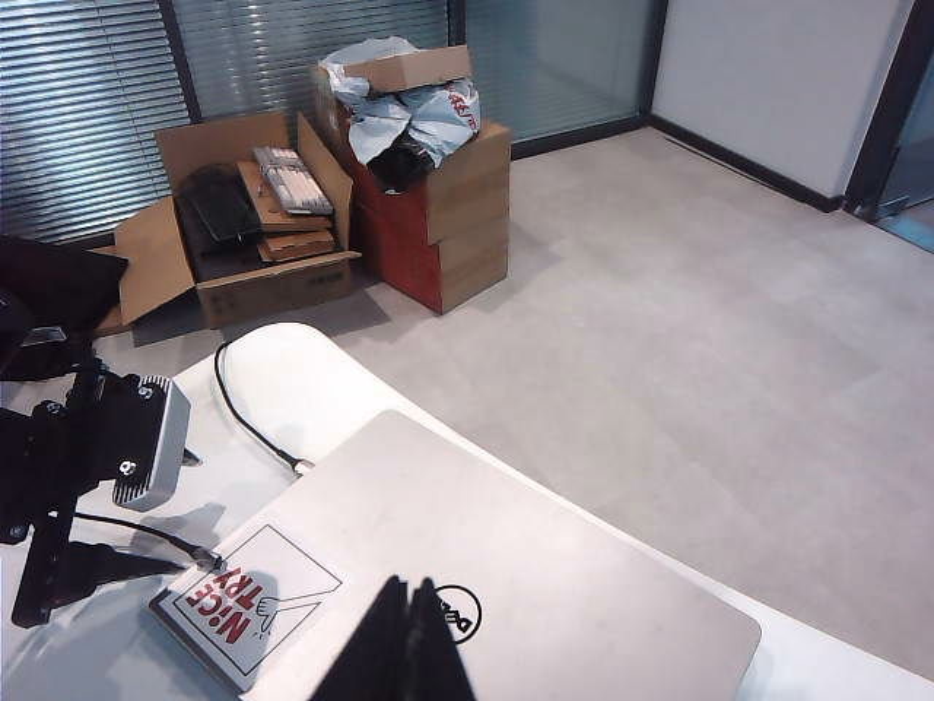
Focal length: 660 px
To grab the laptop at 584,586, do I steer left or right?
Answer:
right
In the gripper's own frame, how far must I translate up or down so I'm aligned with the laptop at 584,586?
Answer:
down by 281mm
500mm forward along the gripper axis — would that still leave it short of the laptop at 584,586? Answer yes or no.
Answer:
no
